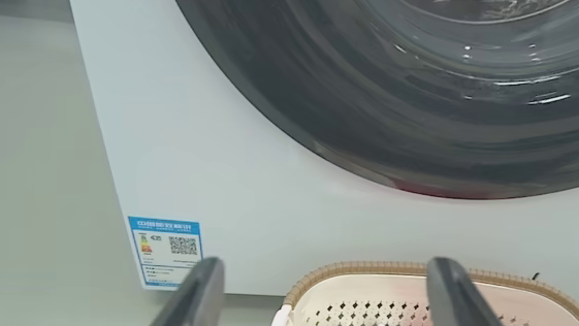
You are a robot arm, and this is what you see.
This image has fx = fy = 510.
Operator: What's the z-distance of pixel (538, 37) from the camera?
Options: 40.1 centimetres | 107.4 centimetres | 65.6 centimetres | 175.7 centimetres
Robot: 40.1 centimetres
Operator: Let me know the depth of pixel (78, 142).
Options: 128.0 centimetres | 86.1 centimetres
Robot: 86.1 centimetres
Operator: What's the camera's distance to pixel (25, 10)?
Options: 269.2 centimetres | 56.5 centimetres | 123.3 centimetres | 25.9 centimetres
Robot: 123.3 centimetres
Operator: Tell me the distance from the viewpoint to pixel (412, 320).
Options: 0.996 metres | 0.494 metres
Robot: 0.494 metres
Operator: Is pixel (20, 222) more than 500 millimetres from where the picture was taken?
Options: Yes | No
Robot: Yes
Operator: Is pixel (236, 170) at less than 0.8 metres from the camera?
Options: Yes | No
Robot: Yes
